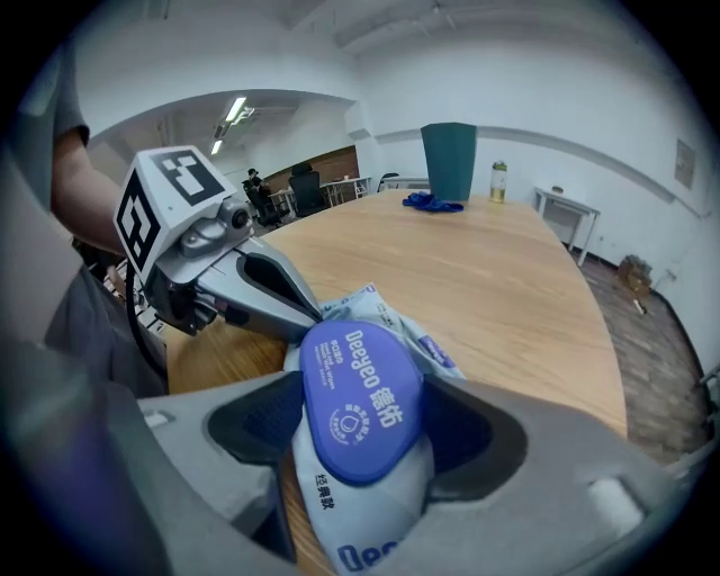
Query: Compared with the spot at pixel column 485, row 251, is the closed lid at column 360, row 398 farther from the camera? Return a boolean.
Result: false
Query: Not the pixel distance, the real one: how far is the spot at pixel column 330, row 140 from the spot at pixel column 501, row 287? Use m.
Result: about 4.025 m
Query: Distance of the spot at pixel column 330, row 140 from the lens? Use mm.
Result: about 2741 mm
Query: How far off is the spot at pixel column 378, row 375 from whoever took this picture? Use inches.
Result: about 3.7 in
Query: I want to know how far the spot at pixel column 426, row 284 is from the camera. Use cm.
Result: about 20.5 cm
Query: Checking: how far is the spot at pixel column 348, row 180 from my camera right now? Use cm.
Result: about 277.2 cm
